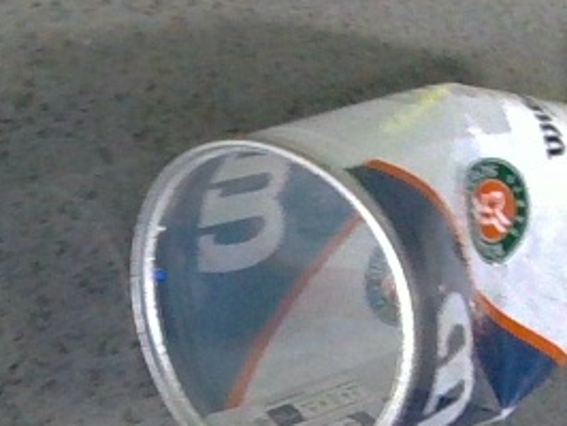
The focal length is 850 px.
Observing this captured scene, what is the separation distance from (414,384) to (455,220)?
0.04 m

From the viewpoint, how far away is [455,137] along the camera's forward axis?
0.21m

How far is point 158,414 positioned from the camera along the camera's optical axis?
207mm

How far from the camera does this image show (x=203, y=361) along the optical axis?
21.4cm

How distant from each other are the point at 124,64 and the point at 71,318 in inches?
2.58

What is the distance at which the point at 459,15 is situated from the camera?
35.4 cm

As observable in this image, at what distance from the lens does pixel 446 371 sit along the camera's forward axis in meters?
0.18

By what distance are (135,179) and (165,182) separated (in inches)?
0.72

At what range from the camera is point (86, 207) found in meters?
0.20

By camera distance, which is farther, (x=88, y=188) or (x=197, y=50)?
(x=197, y=50)

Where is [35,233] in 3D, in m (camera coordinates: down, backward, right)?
(0.005, -0.185, -0.055)

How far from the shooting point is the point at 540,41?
40.9 cm

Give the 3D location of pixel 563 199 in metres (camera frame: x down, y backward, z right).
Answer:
(-0.004, -0.243, 0.075)

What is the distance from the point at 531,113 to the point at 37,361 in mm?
151

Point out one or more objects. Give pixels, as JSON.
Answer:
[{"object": "can", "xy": [391, 277]}]

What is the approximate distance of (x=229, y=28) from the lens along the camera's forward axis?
0.24 m
